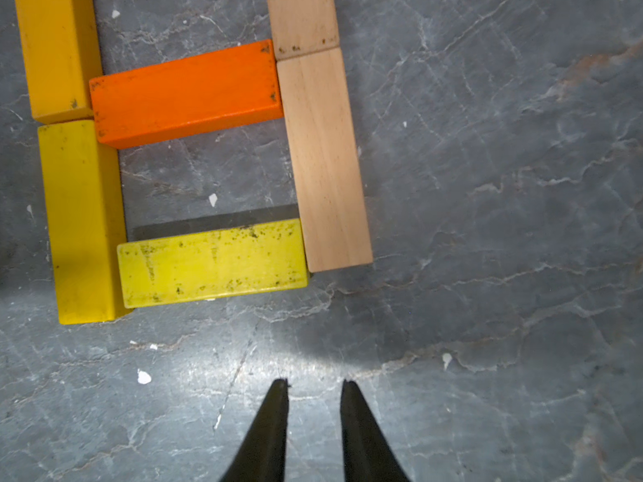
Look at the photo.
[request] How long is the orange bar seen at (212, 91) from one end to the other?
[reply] 9.0 cm.
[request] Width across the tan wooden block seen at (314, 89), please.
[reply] 2.9 cm.
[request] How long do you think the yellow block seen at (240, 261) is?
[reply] 9.0 cm.
